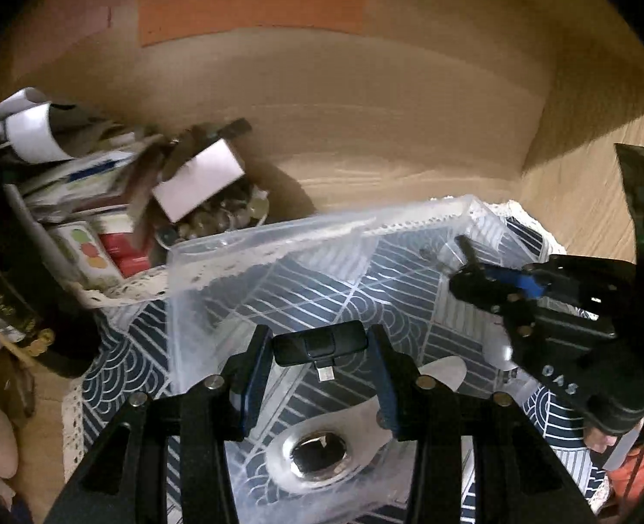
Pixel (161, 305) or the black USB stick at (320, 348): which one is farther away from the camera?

pixel (161, 305)

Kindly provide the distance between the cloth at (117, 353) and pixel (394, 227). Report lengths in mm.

288

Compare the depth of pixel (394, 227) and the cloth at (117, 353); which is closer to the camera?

cloth at (117, 353)

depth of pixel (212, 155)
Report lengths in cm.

17.3

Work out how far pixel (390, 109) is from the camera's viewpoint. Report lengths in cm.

24.2

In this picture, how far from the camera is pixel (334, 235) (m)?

0.235

